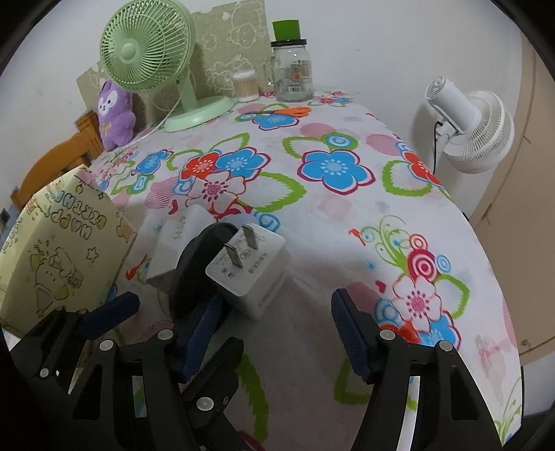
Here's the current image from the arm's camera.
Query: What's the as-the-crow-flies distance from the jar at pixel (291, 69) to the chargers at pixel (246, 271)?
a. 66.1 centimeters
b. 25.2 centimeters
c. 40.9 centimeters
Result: c.
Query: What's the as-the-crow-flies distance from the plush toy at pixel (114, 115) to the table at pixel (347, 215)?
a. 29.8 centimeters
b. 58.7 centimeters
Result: b.
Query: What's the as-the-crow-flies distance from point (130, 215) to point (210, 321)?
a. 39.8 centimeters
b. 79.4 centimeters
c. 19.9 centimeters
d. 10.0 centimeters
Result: c.
